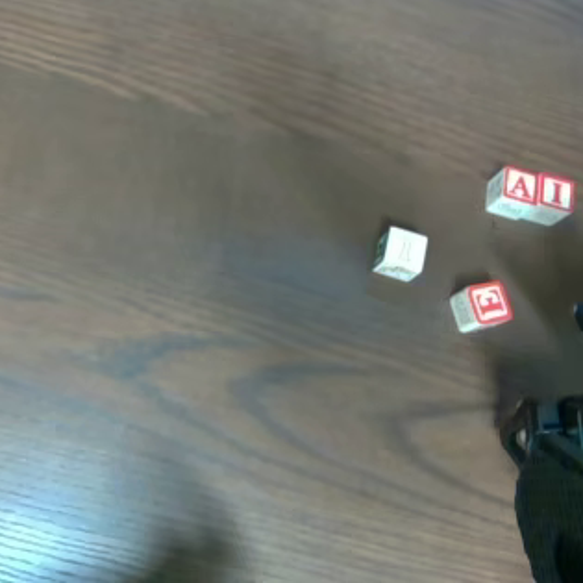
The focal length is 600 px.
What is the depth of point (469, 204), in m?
0.51
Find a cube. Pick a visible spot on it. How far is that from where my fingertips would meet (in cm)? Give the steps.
Where the fingertips would meet: pixel (231, 463), depth ≈ 9.5 cm
Cube: pixel (404, 243), depth ≈ 45.7 cm
Forward = object depth - fingertip depth = 45.7 - 9.5 = 36.2 cm
Right of the fingertips ≈ 12.8 cm
Down from the fingertips ≈ -3.9 cm
Straight-line distance = √(forward² + right² + down²) = √(36.2² + 12.8² + (-3.9)²) = 38.6 cm
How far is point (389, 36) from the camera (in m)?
0.56
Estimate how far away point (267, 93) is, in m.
0.52
